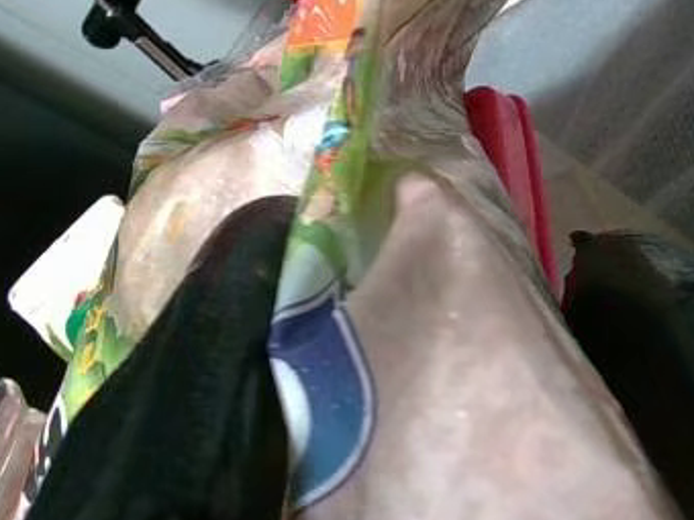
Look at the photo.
Operator: How far back from the surface at (331,257) is the surface at (31,43) along the optical axis? Report lengths in inches. Return JSON.
Robot: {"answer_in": 27.1}
Operator: How far back from the surface at (423,29) is the surface at (670,47) along the optical axis? Report lengths in inches. Return JSON.
Robot: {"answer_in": 4.8}
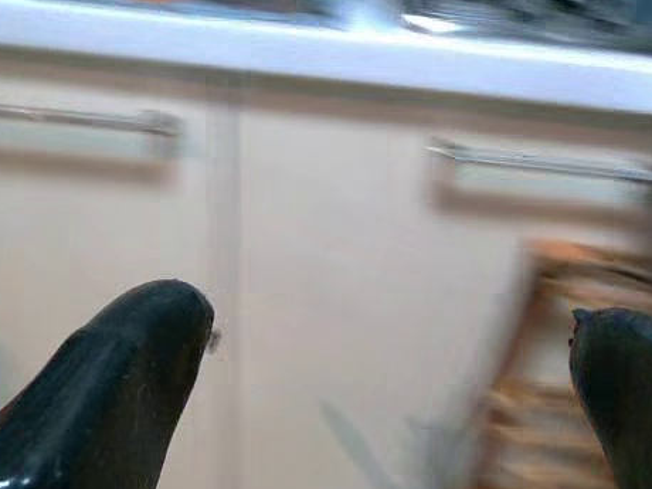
Operator: How far back from the surface at (95,173) is the surface at (454,431) along the optical axis? Report lengths in inches. Return JSON.
Robot: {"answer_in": 4.6}
Operator: How far back from the surface at (649,319) is the surface at (162,95) along the optical axis? Report lengths in inches. Return JSON.
Robot: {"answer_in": 16.6}
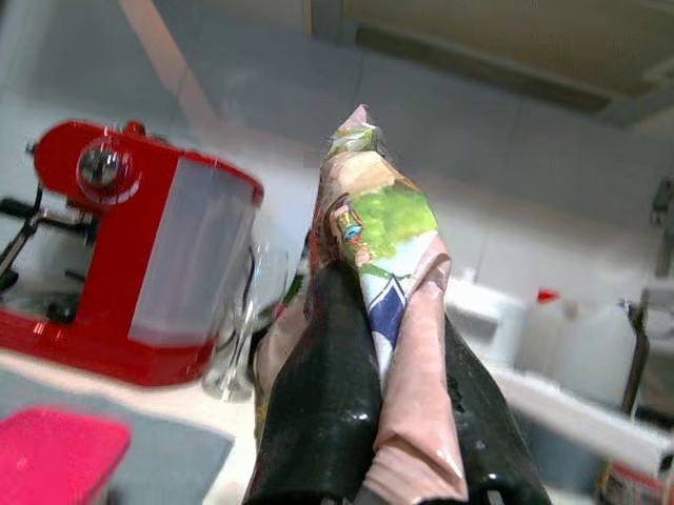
Operator: How far back from the surface at (434,358) is the surface at (587,406) along the optical axis? Report lengths in inches. Return JSON.
Robot: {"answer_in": 11.4}
Operator: How far back from the surface at (216,484) is the surface at (113,377) along the optical axis? Report lengths in inches. Return JSON.
Robot: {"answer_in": 5.6}
